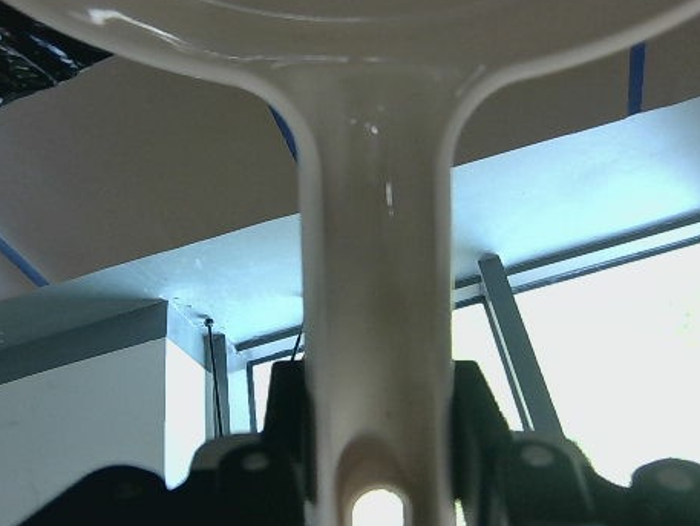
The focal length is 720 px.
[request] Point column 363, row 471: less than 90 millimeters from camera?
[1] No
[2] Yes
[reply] 1
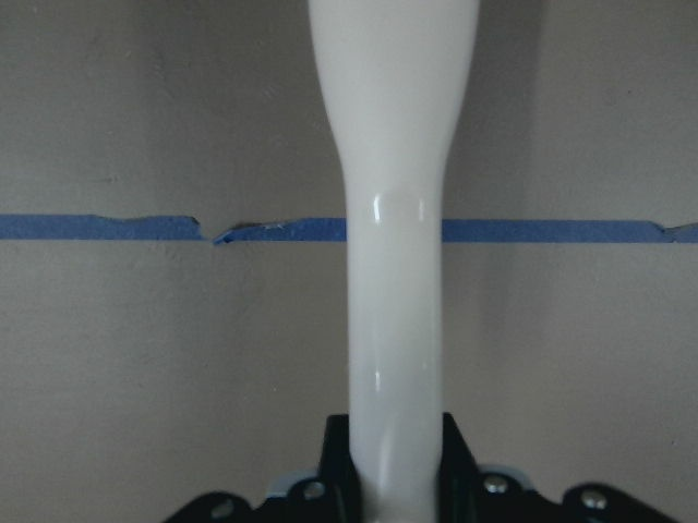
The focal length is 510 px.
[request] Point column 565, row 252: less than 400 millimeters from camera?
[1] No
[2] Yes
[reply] 2
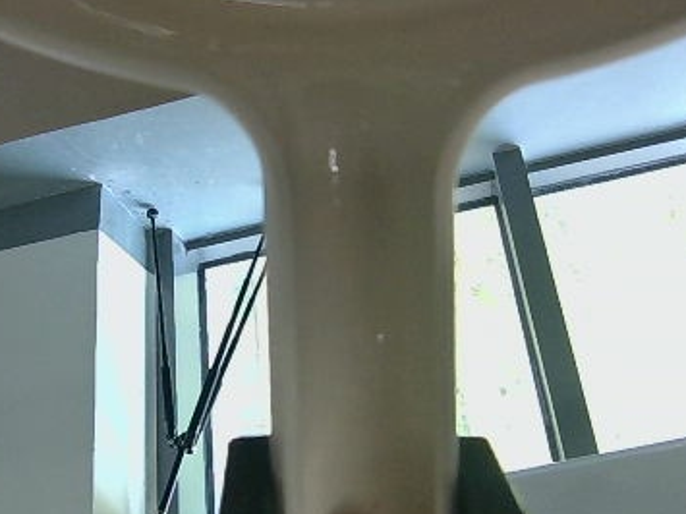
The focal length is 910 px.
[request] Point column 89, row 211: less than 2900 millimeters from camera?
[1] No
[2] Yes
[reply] 2
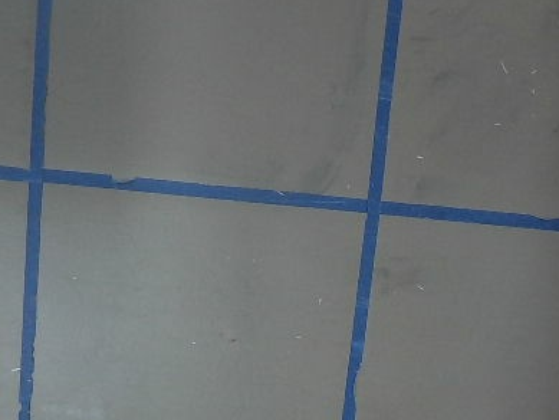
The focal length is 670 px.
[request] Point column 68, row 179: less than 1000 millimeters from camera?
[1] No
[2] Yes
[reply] 2
